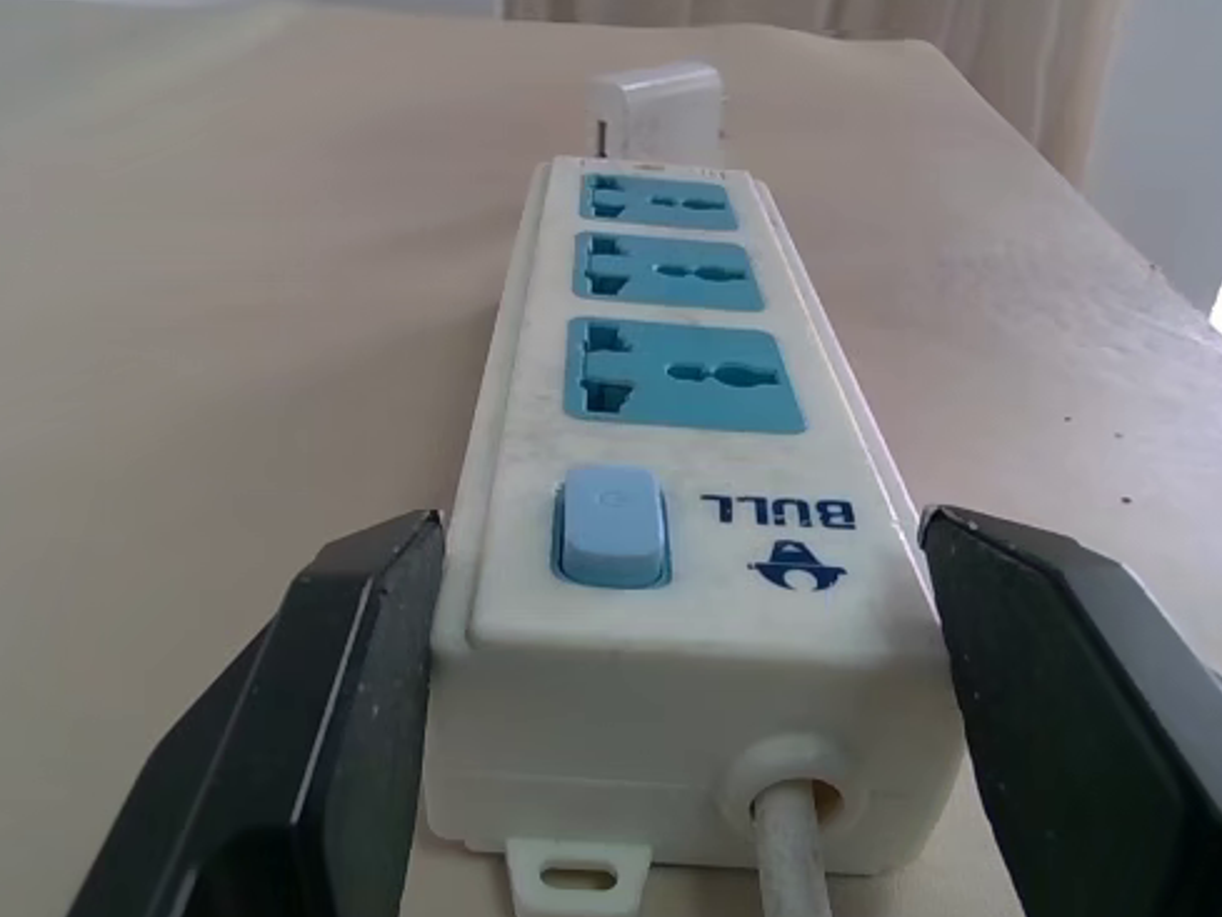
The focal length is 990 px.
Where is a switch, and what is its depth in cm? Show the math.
Pixel: (615, 530)
Endpoints: (561, 527), (665, 527)
Size in pixels = 665 - 561 = 104 px
Real size ≈ 1.1 cm
Distance = focal length × real size / size in pixels = 990 × 1.1 / 104 = 10.5 cm
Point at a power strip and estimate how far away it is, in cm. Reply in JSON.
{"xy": [688, 613], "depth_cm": 10.1}
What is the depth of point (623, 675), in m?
0.099
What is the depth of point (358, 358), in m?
0.209
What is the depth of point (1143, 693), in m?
0.066
